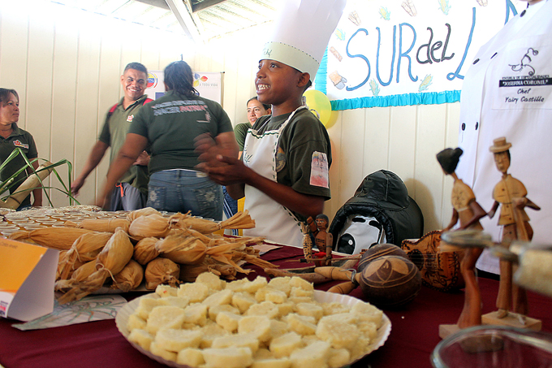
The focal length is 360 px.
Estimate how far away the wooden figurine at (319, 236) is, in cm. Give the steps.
Opposite edges: (317, 215), (328, 265)
Actual size ≈ 12.8 cm
Size in pixels = √((328 - 317)² + (265 - 215)²) = 51 px
Depth = focal length × actual size / size in pixels = 360 × 12.8 / 51 = 90.4 cm
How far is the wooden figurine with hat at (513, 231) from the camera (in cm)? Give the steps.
Opposite edges: (505, 137), (501, 318)
Actual size ≈ 22.6 cm
Size in pixels = √((505 - 501)² + (318 - 137)²) = 181 px
Depth = focal length × actual size / size in pixels = 360 × 22.6 / 181 = 45.0 cm
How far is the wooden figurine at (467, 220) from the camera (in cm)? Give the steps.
Opposite edges: (457, 147), (477, 325)
Actual size ≈ 23.0 cm
Size in pixels = √((477 - 457)² + (325 - 147)²) = 179 px
Depth = focal length × actual size / size in pixels = 360 × 23.0 / 179 = 46.3 cm
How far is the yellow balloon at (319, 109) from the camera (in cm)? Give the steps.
Opposite edges: (305, 91), (329, 118)
Actual size ≈ 32.4 cm
Size in pixels = √((329 - 305)² + (118 - 91)²) = 36 px
Depth = focal length × actual size / size in pixels = 360 × 32.4 / 36 = 324.0 cm
